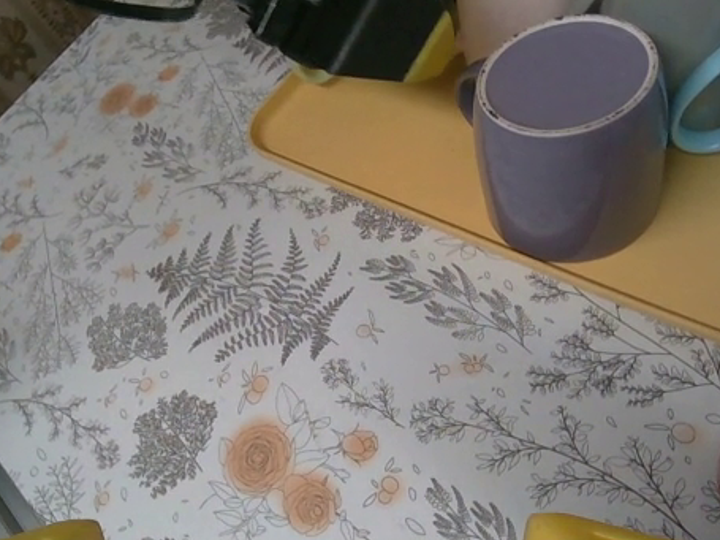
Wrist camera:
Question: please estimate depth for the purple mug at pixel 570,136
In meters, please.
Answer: 0.263 m.

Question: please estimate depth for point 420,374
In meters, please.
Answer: 0.323 m.

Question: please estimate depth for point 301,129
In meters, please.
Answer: 0.448 m.

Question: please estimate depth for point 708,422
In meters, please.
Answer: 0.271 m.

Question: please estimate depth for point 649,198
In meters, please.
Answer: 0.308 m.

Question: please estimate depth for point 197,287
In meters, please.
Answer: 0.406 m.

